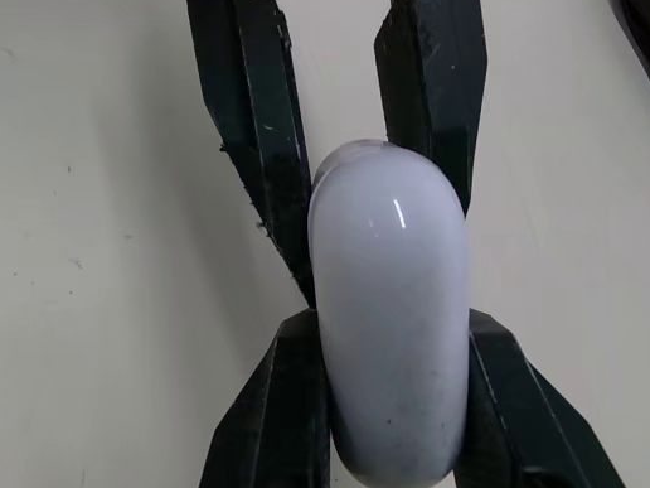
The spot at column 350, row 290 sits 62 mm from the camera.
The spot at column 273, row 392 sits 63 mm from the camera.
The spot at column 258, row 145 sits 87 mm from the camera.
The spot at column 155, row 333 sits 146 mm from the camera.
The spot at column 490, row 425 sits 60 mm from the camera.
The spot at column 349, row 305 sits 63 mm from the camera.
